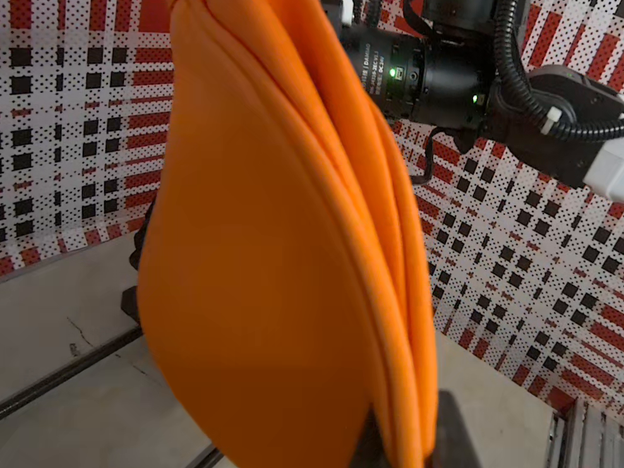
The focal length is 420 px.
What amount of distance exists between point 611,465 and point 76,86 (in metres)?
0.89

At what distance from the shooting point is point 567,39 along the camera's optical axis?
0.49 m

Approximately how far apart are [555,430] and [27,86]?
2.790 feet

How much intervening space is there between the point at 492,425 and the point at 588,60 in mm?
502

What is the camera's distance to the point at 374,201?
79 millimetres

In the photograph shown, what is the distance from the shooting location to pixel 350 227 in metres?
0.07

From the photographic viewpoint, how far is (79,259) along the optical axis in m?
0.72

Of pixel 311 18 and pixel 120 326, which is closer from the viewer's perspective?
pixel 311 18

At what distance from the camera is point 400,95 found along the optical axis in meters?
0.26

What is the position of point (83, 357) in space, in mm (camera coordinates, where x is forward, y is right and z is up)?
(582, -250, -126)

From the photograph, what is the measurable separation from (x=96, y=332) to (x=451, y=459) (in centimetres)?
62.4

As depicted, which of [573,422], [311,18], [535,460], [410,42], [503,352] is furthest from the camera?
[503,352]

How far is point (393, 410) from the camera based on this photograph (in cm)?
7.3

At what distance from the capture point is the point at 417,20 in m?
0.27

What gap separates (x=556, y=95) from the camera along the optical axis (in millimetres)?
224

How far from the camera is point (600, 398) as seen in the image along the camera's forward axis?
64.3 cm

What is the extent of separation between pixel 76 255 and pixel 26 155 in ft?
0.50

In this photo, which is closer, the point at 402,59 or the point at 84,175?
the point at 402,59

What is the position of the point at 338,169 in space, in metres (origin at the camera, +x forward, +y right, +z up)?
(0.077, 0.005, 0.011)

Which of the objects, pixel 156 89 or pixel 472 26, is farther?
pixel 156 89

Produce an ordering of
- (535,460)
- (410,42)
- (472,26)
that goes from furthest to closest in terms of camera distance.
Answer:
(535,460) > (410,42) > (472,26)

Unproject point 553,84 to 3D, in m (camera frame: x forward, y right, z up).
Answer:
(0.225, 0.145, 0.084)

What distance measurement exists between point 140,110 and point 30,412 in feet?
1.26
